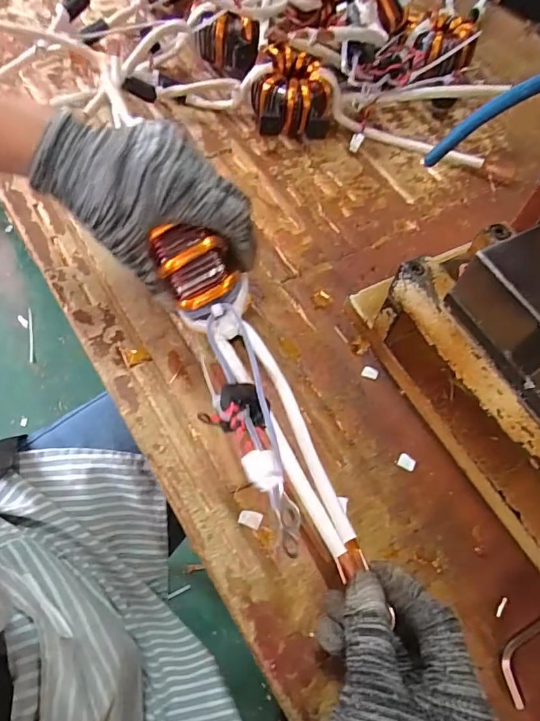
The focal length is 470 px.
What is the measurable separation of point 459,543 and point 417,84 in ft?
1.36

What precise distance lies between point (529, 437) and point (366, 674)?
153 mm

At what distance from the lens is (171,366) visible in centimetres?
34.6

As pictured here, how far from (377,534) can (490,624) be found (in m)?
0.08

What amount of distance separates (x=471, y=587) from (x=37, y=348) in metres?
1.09

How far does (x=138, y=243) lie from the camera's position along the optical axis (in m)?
0.29

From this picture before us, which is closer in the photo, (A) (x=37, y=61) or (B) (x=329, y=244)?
(B) (x=329, y=244)

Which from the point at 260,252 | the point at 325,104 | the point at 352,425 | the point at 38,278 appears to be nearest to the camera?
the point at 352,425

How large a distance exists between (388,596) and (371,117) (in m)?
0.46

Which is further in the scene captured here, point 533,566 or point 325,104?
point 325,104

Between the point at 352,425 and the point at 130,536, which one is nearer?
the point at 352,425

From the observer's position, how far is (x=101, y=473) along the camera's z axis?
1.316 feet

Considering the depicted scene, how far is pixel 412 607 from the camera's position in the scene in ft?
0.74

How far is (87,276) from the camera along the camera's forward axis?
1.238 ft

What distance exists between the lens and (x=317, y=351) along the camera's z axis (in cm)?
36.5

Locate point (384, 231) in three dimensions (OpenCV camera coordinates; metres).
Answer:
(0.101, -0.113, 0.432)

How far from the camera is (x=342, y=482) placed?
31.3 centimetres

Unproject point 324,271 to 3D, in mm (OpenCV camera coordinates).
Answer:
(46, -73, 404)

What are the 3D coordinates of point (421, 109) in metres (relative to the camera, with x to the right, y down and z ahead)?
(0.156, -0.256, 0.514)

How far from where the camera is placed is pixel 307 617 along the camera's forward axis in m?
0.27

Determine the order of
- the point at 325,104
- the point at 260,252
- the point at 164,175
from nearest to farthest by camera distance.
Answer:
the point at 164,175 → the point at 260,252 → the point at 325,104

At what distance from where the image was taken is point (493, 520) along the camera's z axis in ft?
1.00

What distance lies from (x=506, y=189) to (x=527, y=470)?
28.6 centimetres
